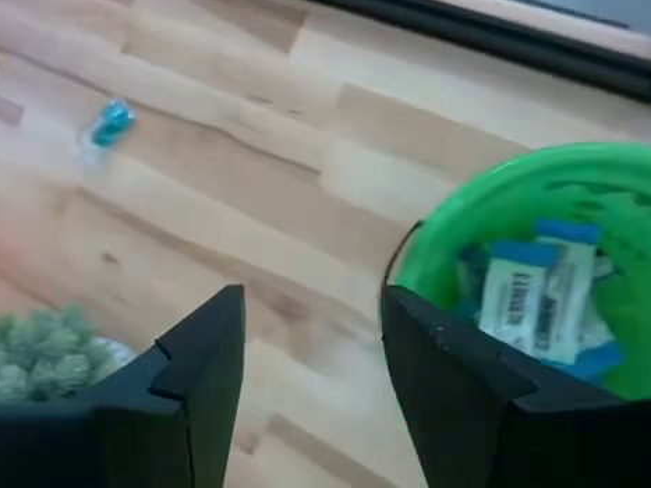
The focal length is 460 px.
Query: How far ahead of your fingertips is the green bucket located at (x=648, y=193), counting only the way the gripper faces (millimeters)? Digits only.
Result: 104
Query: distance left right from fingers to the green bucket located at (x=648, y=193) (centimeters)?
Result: 15.7 to the right
